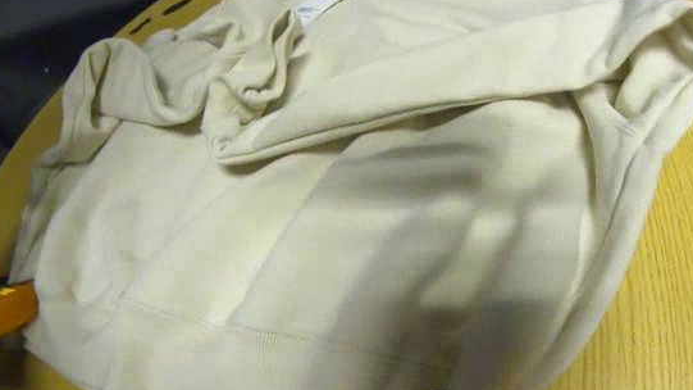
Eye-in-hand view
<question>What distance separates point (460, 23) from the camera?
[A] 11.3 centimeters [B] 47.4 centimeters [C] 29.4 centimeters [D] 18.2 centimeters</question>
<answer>C</answer>
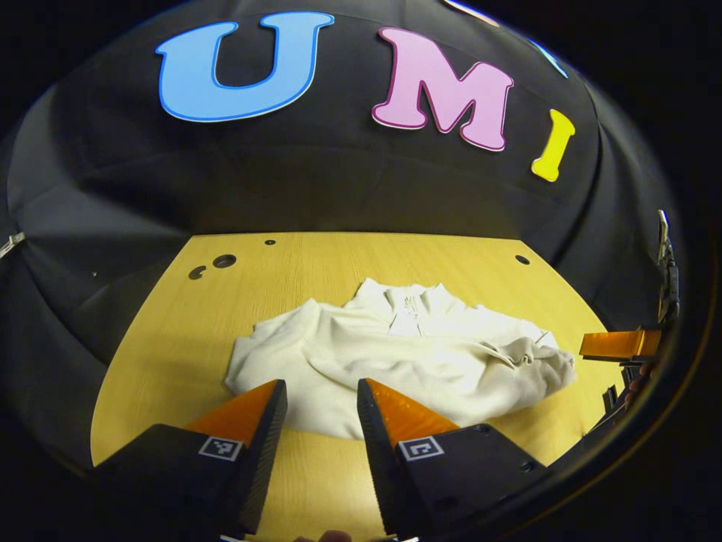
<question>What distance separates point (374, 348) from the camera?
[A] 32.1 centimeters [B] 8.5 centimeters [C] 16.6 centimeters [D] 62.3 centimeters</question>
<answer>A</answer>
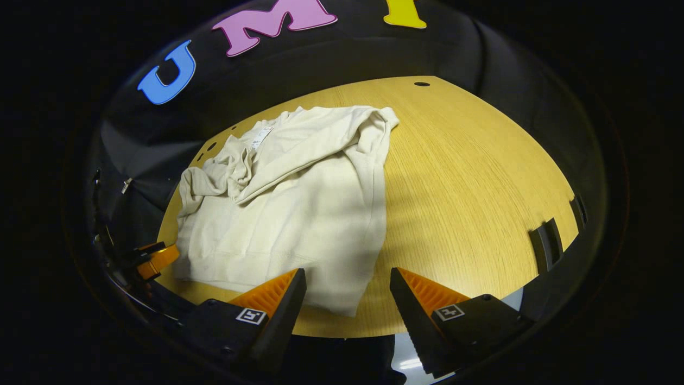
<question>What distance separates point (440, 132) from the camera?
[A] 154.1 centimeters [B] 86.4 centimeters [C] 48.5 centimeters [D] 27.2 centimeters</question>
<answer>D</answer>
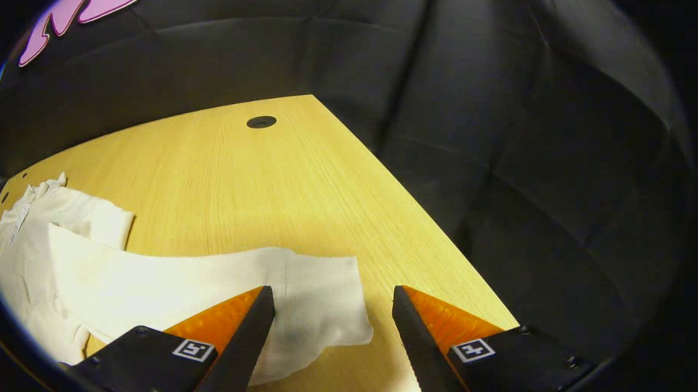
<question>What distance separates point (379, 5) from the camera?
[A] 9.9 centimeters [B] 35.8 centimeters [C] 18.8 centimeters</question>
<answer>B</answer>
